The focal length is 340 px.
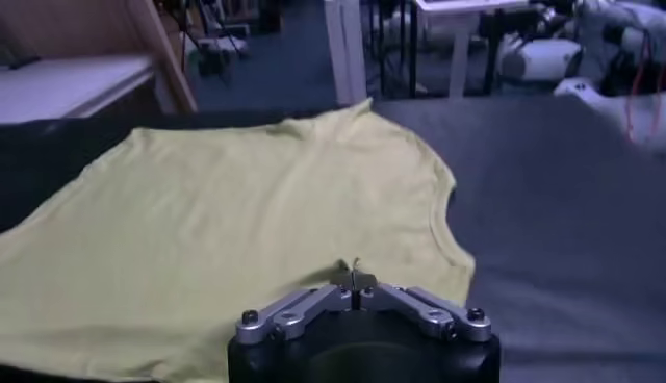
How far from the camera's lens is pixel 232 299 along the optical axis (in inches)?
13.42

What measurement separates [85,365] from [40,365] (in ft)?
0.139

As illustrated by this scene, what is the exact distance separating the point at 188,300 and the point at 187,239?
0.321 ft

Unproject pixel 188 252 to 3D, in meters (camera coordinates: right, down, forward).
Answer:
(-0.172, 0.065, 0.403)

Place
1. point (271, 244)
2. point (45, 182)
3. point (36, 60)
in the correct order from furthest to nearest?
point (36, 60)
point (45, 182)
point (271, 244)

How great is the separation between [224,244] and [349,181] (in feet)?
0.622

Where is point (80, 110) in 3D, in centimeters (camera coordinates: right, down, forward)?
(-69.0, -23.5, 92.1)

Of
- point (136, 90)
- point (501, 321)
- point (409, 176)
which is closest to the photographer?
point (501, 321)

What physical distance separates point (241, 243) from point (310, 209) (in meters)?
0.096

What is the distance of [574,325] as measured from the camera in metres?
0.285

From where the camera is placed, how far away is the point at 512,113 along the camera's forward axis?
0.612 meters

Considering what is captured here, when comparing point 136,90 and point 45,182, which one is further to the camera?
point 136,90

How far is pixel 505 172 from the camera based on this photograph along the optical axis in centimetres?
47.0

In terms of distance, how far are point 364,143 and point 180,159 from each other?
1.061 ft

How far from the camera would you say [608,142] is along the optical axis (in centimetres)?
50.7

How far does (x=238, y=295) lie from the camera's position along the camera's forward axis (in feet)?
1.129

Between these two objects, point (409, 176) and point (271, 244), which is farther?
point (409, 176)

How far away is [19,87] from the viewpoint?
1.169 m

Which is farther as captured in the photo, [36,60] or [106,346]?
[36,60]

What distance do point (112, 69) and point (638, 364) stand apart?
1600mm

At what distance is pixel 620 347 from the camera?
0.876 feet

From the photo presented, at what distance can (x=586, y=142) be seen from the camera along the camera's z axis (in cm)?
51.3

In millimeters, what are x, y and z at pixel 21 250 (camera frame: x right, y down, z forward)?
(-403, 68, 436)
